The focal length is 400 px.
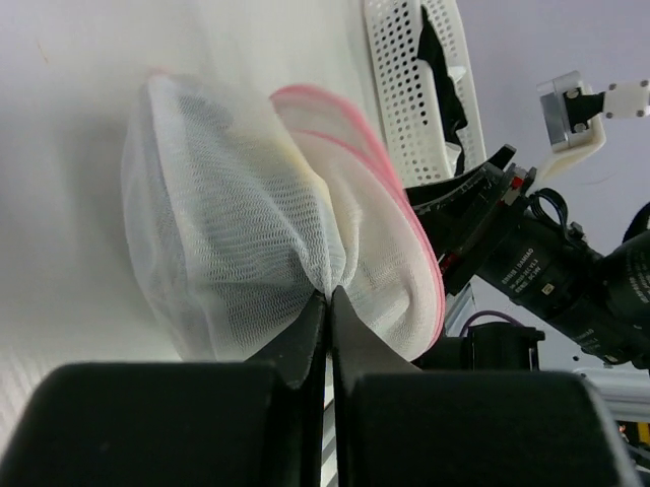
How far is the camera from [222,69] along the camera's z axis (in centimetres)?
31.6

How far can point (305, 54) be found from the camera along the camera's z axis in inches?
16.48

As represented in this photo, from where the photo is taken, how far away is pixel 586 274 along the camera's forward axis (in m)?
0.241

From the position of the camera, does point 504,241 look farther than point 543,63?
No

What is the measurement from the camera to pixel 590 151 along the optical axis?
0.224 m

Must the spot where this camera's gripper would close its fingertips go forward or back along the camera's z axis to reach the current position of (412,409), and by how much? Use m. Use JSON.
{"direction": "back", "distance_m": 0.118}

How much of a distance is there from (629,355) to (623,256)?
71mm

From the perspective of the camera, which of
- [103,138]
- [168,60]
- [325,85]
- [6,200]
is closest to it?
[6,200]

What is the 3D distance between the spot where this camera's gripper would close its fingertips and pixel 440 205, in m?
0.125

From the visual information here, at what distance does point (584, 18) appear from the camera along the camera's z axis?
1.935ft

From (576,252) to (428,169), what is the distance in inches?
11.45

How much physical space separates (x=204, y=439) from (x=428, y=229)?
0.230m

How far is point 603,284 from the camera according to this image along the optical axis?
228 mm

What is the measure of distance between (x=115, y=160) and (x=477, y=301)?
0.733 m

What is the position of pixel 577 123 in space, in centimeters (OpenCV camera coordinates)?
(13.9, -6.9, 22.2)

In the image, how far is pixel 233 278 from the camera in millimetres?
143

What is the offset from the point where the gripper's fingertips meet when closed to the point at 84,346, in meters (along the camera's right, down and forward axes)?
(-0.128, 0.035, 0.059)

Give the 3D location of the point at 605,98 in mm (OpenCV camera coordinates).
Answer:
(152, -81, 217)

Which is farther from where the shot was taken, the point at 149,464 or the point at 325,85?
the point at 325,85

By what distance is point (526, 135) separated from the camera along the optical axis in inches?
26.51

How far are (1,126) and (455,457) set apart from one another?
245 millimetres

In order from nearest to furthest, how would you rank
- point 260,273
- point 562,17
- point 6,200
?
point 260,273 < point 6,200 < point 562,17

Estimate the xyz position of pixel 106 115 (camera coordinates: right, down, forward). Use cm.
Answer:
(-13.3, -7.8, 23.4)

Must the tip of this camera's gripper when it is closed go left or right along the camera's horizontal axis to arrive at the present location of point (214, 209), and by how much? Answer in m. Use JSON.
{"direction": "left", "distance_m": 0.041}

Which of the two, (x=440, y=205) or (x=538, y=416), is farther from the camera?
(x=440, y=205)

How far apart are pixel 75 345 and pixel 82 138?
11.4 centimetres

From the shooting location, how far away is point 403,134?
1.715ft
